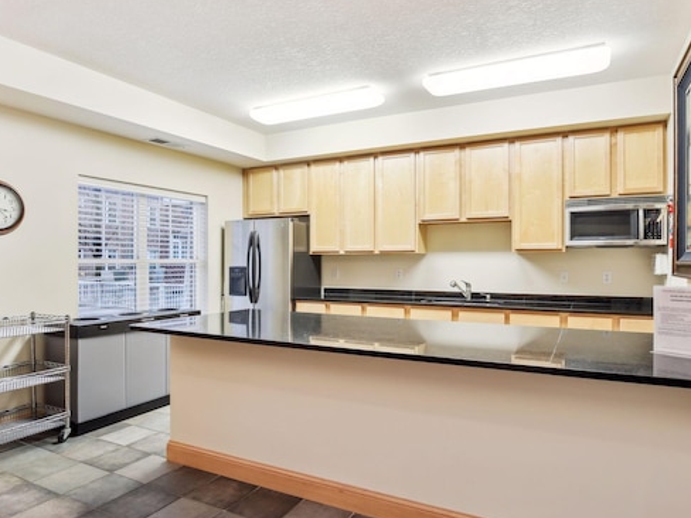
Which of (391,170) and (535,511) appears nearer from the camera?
(535,511)

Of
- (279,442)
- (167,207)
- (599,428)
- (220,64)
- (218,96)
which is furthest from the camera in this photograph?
(167,207)

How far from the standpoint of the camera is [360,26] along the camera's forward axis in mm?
2745

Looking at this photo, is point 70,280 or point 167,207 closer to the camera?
point 70,280

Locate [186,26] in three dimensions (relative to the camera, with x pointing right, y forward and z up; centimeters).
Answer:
(-93, 275, 136)

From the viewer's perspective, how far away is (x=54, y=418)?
3.18 m

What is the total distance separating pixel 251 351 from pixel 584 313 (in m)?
2.65

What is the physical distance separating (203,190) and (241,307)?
1.31 metres

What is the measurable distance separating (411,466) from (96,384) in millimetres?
2500

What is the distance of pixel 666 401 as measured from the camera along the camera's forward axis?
165 cm

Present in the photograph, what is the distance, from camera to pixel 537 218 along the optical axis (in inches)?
159

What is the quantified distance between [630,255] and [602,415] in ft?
9.37

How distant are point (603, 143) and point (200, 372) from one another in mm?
3527

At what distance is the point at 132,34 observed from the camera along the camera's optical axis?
9.39ft

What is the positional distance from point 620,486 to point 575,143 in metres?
2.97

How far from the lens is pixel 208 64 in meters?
3.28

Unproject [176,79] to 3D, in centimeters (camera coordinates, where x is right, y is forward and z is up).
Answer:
(-128, 358, 136)

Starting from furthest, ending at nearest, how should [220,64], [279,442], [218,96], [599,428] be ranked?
1. [218,96]
2. [220,64]
3. [279,442]
4. [599,428]

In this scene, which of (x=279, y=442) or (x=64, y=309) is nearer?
(x=279, y=442)

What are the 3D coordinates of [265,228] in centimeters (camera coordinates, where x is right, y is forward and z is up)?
(-84, 494, 32)

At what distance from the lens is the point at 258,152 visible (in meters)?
5.01

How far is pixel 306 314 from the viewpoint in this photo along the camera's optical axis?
10.5 ft

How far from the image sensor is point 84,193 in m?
3.90
